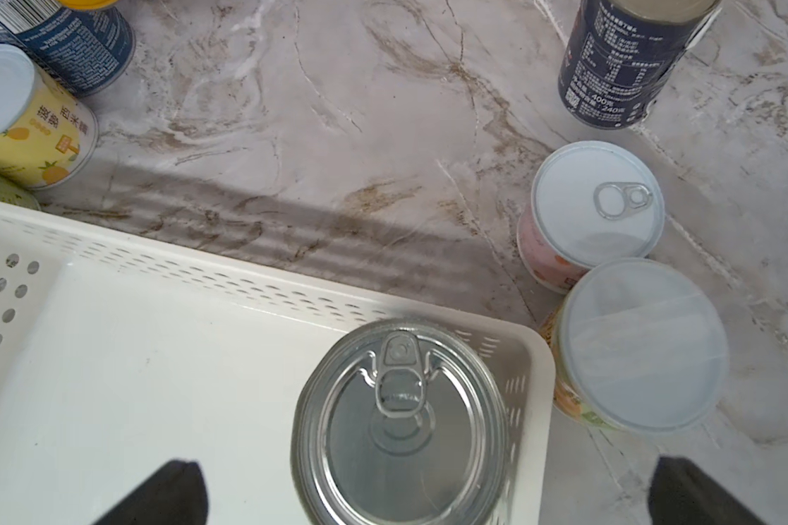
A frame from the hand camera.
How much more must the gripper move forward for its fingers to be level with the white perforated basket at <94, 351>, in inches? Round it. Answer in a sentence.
It's 7 inches.
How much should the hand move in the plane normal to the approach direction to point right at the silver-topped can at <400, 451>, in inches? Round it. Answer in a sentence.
The sideways and vertical offset from the gripper's axis to the silver-topped can at <400, 451> is 1 inch left and 3 inches down.
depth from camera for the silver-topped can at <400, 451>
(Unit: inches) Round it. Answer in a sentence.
The silver-topped can at <400, 451> sits about 7 inches away.
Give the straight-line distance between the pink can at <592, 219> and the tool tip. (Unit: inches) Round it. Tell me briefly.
Around 8 inches to the pink can at <592, 219>.
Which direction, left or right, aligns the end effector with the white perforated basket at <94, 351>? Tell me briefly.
From what I can see, left.
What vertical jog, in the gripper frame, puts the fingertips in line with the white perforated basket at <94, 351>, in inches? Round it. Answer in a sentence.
The up/down offset of the white perforated basket at <94, 351> from the tool axis, in the end effector's frame, is 5 inches down.
